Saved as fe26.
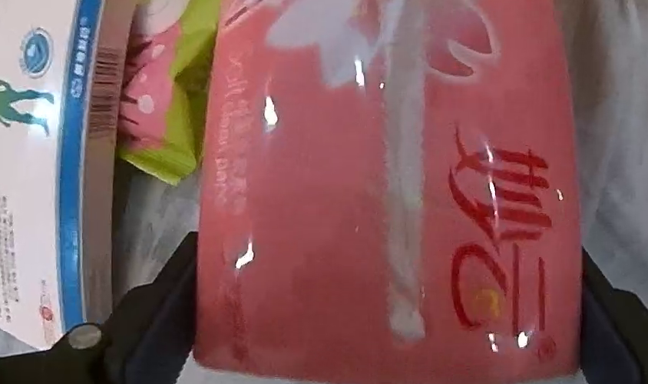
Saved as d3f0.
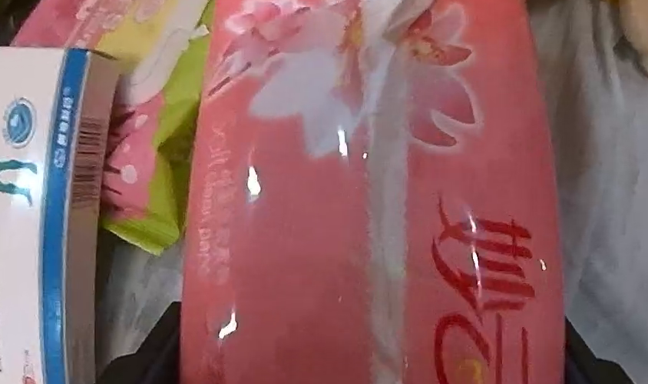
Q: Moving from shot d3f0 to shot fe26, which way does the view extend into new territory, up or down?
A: Down
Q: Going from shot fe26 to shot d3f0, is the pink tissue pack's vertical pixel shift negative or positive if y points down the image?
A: Positive
